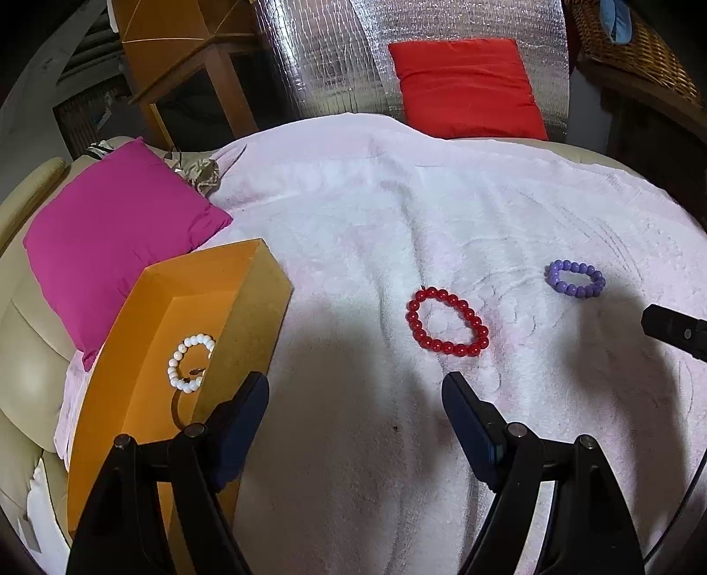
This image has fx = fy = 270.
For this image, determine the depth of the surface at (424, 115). 55.3 cm
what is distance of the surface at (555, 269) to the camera 19.0 cm
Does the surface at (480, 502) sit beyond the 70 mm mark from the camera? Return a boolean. true
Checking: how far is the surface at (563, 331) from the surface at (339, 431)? 17.9 cm
